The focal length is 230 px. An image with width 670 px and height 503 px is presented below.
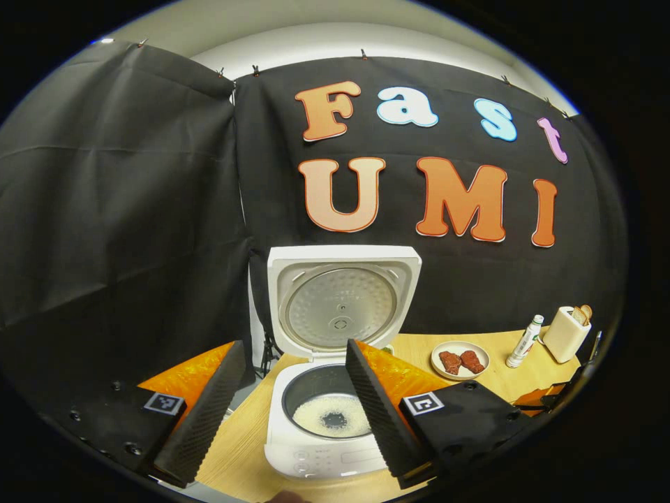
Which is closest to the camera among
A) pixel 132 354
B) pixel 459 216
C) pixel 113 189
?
pixel 113 189

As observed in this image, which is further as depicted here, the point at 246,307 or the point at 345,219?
the point at 246,307

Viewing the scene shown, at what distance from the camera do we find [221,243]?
0.836 meters

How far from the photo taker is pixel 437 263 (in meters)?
0.776

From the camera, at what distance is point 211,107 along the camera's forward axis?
69.9 centimetres

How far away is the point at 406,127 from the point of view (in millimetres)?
695

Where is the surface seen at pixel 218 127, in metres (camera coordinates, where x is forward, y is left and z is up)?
(0.758, 0.494, 0.647)

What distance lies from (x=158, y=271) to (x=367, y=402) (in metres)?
0.677

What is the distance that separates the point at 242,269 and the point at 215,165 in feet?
1.814

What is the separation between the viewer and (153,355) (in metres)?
0.444

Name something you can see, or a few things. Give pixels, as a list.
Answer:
- white rice cooker [329, 455]

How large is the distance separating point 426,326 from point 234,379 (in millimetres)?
892

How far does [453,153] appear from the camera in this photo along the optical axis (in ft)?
2.187

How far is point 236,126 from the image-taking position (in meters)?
0.880

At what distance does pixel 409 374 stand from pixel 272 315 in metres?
0.297

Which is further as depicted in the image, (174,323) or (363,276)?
(174,323)

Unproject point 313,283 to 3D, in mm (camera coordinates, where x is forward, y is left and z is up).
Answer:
(339, 32, -56)

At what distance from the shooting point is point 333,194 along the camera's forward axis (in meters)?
0.851
